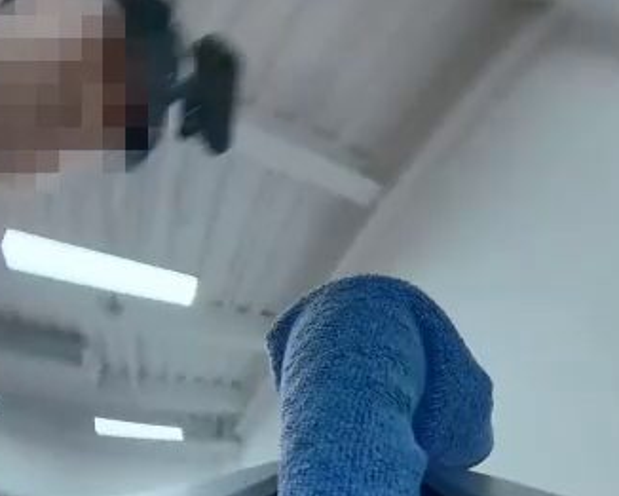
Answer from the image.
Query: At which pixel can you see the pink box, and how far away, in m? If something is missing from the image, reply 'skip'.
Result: skip
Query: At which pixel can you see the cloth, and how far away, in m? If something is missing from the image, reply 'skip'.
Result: (357, 491), 0.05 m
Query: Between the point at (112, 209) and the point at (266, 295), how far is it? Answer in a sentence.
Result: It comes to 1.39 m.
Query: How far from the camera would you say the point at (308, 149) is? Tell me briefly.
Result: Maybe 1.54 m.
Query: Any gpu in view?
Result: No
